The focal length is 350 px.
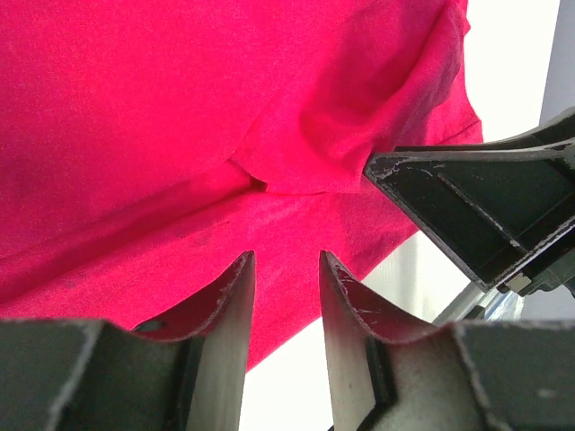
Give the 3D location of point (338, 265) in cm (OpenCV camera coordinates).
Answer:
(1.7, 1.9, 12.5)

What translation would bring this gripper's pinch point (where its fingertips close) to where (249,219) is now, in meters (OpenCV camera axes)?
(-0.017, -0.015, 0.018)

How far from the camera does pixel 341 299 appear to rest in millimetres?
95

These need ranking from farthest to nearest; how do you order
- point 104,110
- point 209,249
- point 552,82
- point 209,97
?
point 552,82 > point 209,249 > point 209,97 > point 104,110

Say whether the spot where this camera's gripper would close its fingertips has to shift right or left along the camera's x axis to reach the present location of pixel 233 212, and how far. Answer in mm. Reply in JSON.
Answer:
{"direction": "left", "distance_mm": 24}

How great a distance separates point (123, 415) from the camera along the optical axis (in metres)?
0.043

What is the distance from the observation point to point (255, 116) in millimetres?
153

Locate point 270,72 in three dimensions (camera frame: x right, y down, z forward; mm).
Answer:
(-8, -61, 152)

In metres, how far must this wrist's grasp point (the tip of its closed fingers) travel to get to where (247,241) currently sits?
0.029

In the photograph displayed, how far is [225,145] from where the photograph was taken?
147 mm

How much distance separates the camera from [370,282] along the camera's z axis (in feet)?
0.881

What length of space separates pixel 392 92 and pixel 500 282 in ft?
0.396

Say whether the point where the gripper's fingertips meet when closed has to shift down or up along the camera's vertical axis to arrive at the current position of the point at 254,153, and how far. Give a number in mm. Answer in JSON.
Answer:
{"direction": "up", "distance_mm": 45}

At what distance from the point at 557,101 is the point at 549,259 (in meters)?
0.445

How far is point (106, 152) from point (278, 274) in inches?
4.11

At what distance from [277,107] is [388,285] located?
0.619 ft

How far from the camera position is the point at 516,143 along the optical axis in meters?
0.184

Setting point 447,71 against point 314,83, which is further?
point 447,71

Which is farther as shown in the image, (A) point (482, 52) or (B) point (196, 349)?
(A) point (482, 52)

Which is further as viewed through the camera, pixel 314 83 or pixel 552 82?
pixel 552 82

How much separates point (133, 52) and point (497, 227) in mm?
158

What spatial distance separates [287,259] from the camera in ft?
0.629

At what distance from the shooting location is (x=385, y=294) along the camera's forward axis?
0.290 meters

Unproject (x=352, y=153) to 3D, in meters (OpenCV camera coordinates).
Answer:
(0.034, -0.033, 0.191)

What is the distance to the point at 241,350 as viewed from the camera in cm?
11.4

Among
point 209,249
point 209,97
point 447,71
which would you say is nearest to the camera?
point 209,97

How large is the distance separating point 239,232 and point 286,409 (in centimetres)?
14.6
